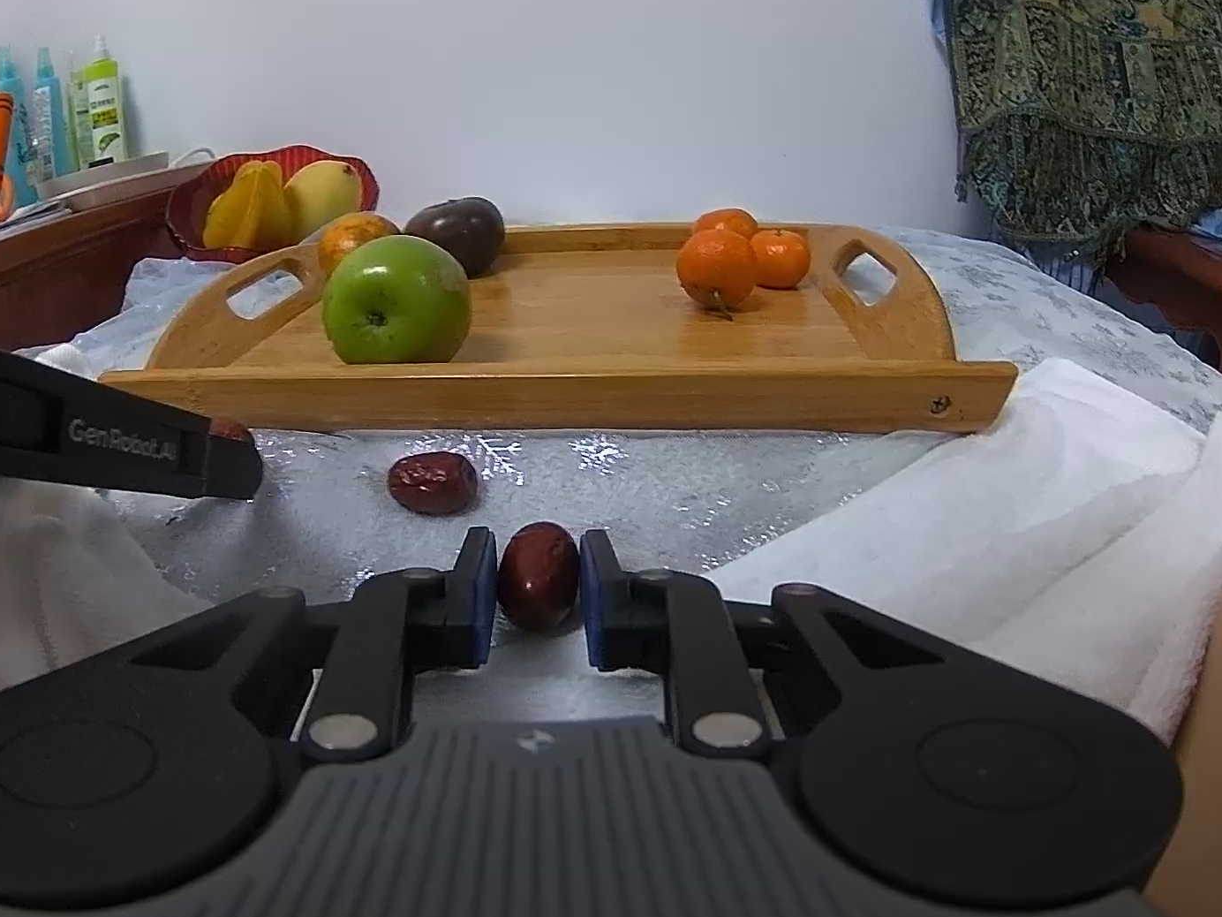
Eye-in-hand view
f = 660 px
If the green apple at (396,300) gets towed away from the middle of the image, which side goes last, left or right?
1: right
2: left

1

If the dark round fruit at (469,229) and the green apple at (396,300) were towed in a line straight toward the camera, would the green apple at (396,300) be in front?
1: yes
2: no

1

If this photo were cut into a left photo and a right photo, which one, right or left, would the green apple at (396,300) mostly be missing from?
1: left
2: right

2

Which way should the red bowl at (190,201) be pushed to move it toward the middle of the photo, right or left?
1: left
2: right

2

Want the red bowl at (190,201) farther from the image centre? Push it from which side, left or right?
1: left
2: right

2

